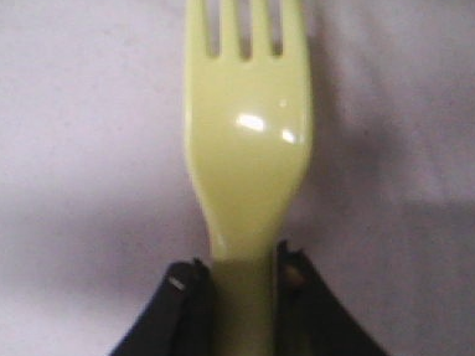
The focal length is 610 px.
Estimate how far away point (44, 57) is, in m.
0.134
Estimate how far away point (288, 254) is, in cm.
11.6
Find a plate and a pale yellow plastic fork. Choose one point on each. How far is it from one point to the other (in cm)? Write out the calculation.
Plate: pixel (30, 210), depth ≈ 14.0 cm
Pale yellow plastic fork: pixel (248, 106), depth ≈ 11.3 cm
Difference across the image ≈ 5.4 cm
Depth difference = 14.0 − 11.3 = 2.7 cm
Straight-line distance = √(difference across the image² + depth difference²) = √(5.4² + 2.7²) = 6.0 cm
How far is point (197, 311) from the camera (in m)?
0.094
